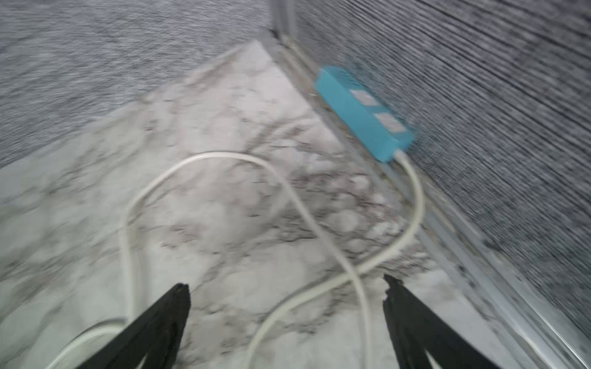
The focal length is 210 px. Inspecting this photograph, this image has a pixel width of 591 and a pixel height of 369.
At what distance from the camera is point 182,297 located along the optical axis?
87mm

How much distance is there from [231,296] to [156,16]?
14.21 inches

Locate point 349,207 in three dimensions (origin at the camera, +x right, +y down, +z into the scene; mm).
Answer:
(67, 29, 226)

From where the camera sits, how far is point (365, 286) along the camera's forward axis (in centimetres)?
19.1

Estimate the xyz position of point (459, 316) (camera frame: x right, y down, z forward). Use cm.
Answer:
(14.2, 10.6, 17.0)

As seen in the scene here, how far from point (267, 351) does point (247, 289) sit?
1.98 inches

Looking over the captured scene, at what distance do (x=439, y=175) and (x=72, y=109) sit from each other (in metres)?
0.537

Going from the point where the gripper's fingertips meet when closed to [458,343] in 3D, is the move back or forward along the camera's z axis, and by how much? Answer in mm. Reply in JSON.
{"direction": "back", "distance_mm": 38}

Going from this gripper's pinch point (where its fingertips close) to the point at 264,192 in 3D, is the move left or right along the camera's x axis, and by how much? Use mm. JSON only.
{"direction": "left", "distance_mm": 34}

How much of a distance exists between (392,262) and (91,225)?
0.367 m

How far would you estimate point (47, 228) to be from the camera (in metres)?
0.281

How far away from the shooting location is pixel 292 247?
0.217m

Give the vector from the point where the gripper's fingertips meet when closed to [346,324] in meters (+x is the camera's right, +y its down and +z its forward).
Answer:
(0.046, 0.067, 0.086)

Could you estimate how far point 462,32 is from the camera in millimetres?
161

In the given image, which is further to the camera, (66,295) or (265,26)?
(265,26)

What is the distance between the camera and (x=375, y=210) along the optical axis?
0.221 meters

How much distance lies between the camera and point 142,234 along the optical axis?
9.97 inches

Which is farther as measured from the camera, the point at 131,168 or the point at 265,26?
the point at 265,26

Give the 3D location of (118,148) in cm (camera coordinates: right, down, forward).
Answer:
(-27.3, -4.7, 33.2)

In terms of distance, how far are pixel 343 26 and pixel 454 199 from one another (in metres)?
0.251

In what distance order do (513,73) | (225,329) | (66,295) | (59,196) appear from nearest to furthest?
1. (513,73)
2. (225,329)
3. (66,295)
4. (59,196)

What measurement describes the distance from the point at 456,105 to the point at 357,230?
14.2 centimetres

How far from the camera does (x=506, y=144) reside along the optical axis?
166 mm

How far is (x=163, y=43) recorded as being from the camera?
31.6 centimetres

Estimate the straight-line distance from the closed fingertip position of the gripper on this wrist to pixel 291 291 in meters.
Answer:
0.116

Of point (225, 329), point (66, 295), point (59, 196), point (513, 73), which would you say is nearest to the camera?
point (513, 73)

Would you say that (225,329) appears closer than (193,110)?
Yes
